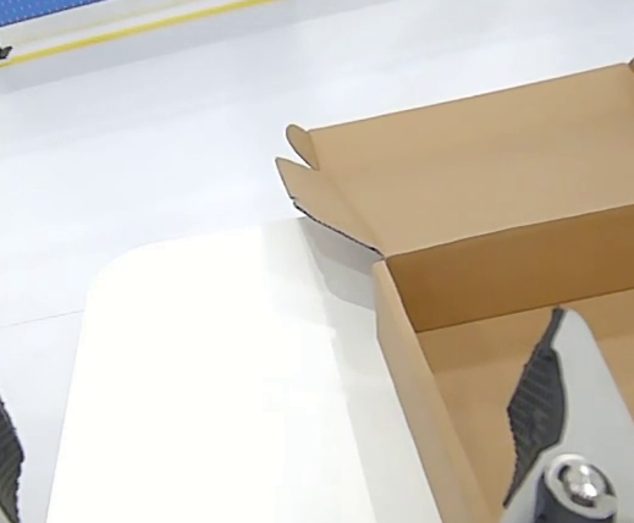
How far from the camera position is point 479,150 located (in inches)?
19.76

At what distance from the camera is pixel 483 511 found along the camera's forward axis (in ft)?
0.75

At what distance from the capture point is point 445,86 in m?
2.04

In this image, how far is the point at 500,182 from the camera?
42.8 centimetres

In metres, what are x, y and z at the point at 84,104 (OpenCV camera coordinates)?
(-0.931, -0.636, 2.270)

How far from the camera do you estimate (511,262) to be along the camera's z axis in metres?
0.39

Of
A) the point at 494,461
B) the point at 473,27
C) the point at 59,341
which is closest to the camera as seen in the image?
the point at 494,461

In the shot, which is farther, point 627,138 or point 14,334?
point 14,334

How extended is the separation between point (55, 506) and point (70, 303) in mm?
1271

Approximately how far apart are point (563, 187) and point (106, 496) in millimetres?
343

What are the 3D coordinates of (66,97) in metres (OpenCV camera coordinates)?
(-1.040, -0.689, 2.336)

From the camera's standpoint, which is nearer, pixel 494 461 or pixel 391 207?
pixel 494 461

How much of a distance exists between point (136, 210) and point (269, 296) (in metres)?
1.43

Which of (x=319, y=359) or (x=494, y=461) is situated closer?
(x=494, y=461)

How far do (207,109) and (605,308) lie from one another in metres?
1.92

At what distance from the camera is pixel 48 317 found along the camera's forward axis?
1461 mm

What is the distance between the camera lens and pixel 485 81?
202.9 centimetres

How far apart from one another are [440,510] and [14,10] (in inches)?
128.87

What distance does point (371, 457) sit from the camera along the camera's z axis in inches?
13.12

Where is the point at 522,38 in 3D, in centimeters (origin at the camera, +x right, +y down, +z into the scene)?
(73.1, -79.8, 220.3)

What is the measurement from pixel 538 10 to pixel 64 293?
2.02 m

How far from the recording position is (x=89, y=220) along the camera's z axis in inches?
68.40

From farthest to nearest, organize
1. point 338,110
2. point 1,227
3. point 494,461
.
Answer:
point 338,110 > point 1,227 > point 494,461
